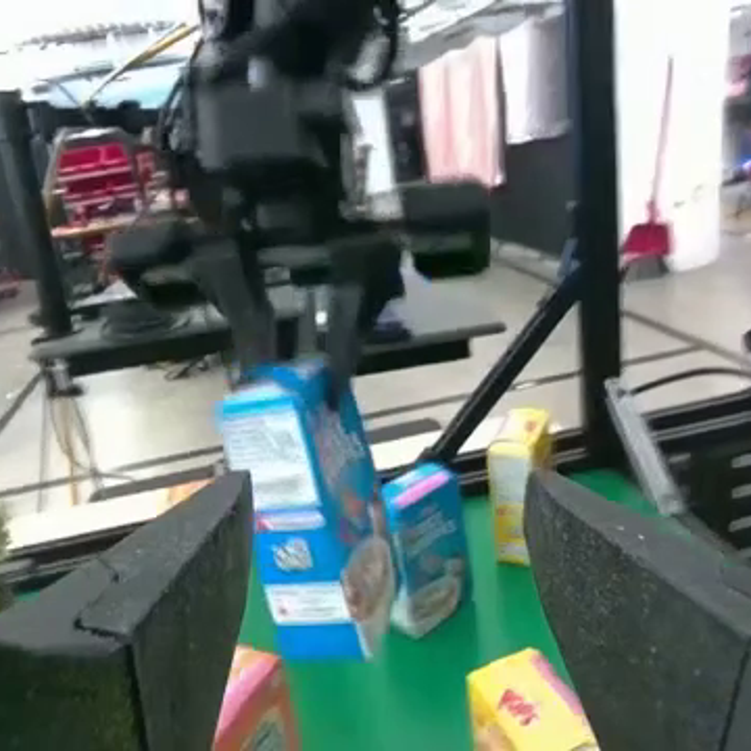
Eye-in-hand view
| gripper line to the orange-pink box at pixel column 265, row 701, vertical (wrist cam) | down 0.239 metres |
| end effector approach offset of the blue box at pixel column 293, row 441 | 0.153 metres |
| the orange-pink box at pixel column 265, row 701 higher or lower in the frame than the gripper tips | lower |
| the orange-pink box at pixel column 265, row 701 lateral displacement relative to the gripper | left 0.046 metres |
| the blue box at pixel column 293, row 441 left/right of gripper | left |
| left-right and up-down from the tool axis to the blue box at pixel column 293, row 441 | left 0.025 metres; down 0.061 metres |
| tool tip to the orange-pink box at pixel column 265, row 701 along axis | 0.194 metres |
